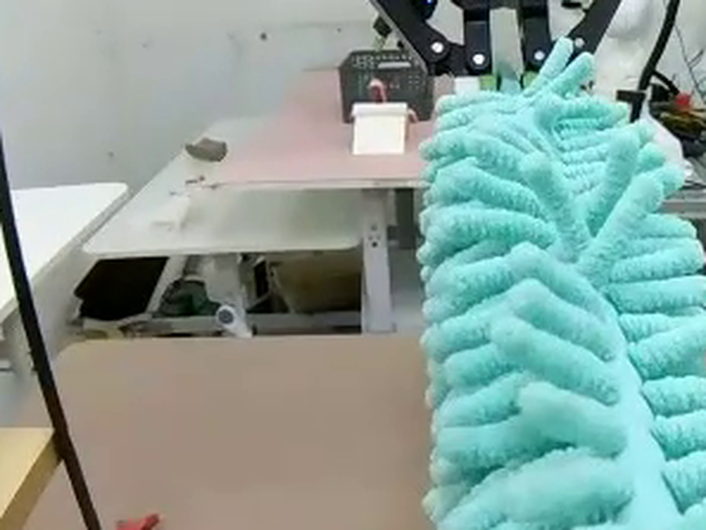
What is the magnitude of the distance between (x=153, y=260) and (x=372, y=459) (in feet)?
7.405

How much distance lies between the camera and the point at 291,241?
1719 millimetres

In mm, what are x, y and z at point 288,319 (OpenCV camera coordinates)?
(-191, 158, 2531)

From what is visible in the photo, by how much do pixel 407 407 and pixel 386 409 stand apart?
1.7 centimetres

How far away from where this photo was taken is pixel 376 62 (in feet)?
6.040

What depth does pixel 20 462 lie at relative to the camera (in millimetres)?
339

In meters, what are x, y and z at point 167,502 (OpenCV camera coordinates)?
(-0.130, 0.159, 0.566)

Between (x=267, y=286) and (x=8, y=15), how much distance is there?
1.115 metres

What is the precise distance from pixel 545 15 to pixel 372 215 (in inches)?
53.88

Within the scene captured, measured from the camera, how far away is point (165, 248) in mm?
1727

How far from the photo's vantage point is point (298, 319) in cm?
252.3

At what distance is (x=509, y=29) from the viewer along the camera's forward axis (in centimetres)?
37.0

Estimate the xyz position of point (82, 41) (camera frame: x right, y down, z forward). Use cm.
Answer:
(-96.6, -77.4, 286.6)

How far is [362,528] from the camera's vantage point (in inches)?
20.70

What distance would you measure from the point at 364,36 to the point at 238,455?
106.45 inches

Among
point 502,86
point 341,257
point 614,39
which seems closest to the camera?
point 502,86

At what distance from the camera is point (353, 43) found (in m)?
3.144

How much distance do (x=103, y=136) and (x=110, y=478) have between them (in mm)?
2641

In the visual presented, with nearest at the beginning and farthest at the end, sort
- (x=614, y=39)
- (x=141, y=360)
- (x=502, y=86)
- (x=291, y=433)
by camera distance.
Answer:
(x=502, y=86) < (x=291, y=433) < (x=141, y=360) < (x=614, y=39)

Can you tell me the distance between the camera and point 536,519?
0.116 meters

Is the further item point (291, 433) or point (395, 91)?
point (395, 91)

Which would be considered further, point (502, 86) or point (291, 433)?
point (291, 433)
